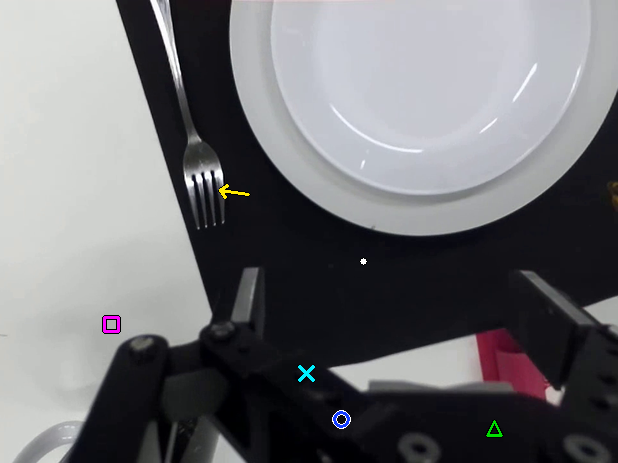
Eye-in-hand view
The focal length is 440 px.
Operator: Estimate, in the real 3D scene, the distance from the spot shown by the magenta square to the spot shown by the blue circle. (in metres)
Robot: 0.288 m.
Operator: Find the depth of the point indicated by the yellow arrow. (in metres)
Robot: 0.303 m.
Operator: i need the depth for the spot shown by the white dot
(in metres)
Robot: 0.315 m.
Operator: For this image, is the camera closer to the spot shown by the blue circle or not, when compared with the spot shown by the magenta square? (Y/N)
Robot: Y.
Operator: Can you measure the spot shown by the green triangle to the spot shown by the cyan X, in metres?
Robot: 0.036 m.
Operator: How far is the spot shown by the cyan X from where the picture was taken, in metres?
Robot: 0.092 m.
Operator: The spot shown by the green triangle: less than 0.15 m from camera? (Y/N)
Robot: Y.
